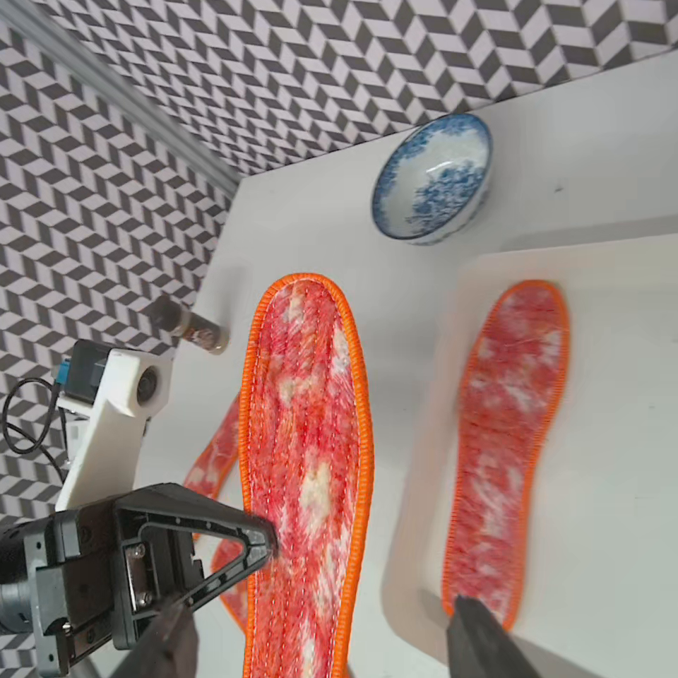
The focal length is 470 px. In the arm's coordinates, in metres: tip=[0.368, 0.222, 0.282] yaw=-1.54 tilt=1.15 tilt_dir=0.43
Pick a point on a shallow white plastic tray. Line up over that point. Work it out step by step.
Shallow white plastic tray: at (623, 631)
Where the gripper would land: (600, 643)
Offset right in the image ≈ 0.012 m
Offset up in the image ≈ 0.006 m
Image right, in the arm's axes = (cos(yaw), sin(yaw)) = (cos(-1.54), sin(-1.54)) = (0.031, -1.000)
Image up, in the arm's axes = (-sin(yaw), cos(yaw)) = (1.000, 0.031)
Move = offset right * image right + offset up * image up = 0.012 * (0.031, -1.000) + 0.006 * (1.000, 0.031) = (0.006, -0.012) m
Target = tip + move = (0.368, 0.222) + (0.006, -0.012) = (0.374, 0.210) m
Distance to move = sqrt(0.006^2 + (-0.012)^2) = 0.013 m
Lined up to begin with (within 0.02 m)? 0.013 < 0.02, so yes
